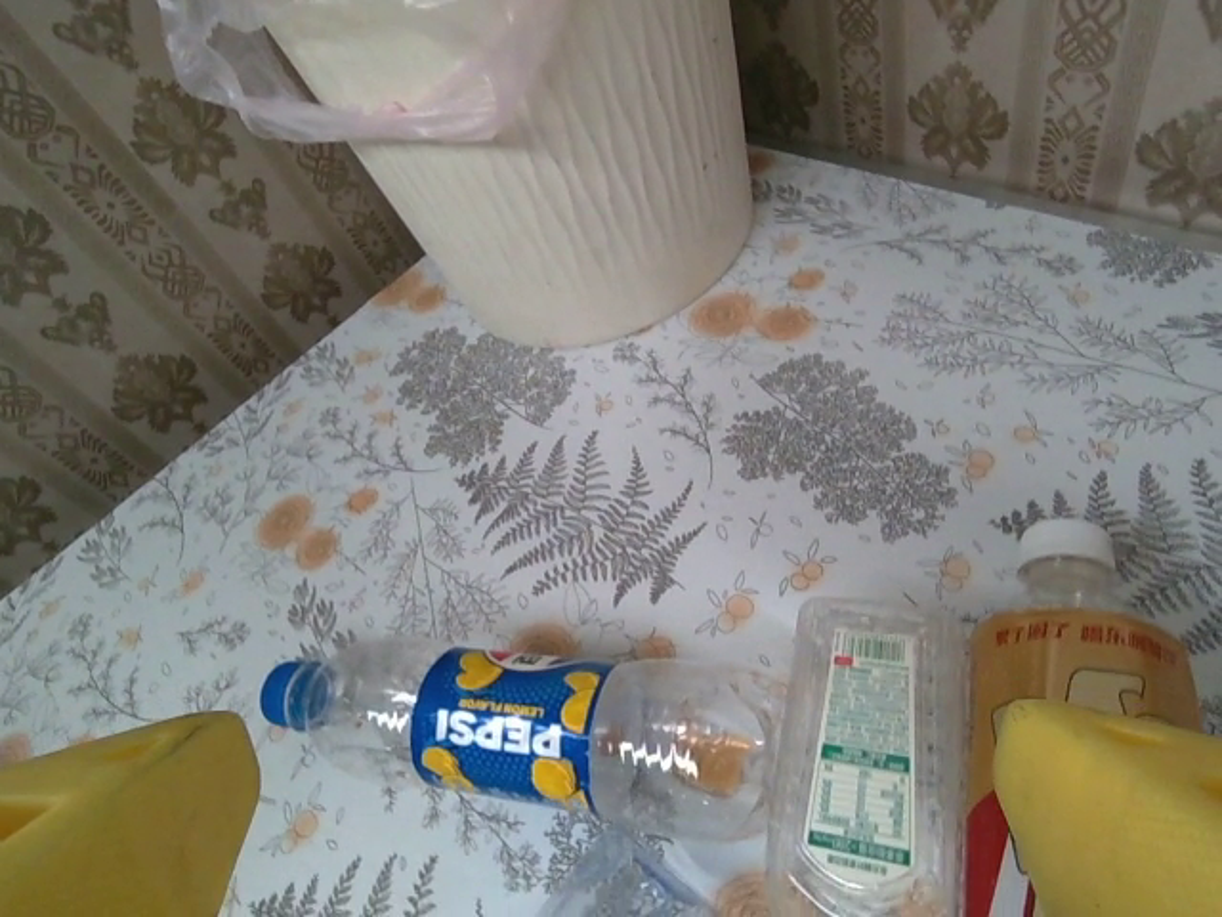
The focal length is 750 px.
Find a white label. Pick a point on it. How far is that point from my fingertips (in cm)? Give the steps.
Where the fingertips would meet: pixel (626, 742), depth ≈ 9.3 cm
White label: pixel (869, 765), depth ≈ 23.0 cm
Ahead = object depth − fingertip depth = 23.0 − 9.3 = 13.7 cm
Right of the fingertips ≈ 7.7 cm
Down from the fingertips ≈ 6.0 cm
Straight-line distance = √(ahead² + right² + down²) = √(13.7² + 7.7² + 6.0²) = 16.8 cm
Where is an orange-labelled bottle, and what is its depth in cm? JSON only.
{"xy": [1058, 661], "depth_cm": 22.9}
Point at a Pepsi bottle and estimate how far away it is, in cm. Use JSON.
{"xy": [514, 726], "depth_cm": 27.5}
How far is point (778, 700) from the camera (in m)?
0.268
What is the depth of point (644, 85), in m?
0.362
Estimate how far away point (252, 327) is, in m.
0.611
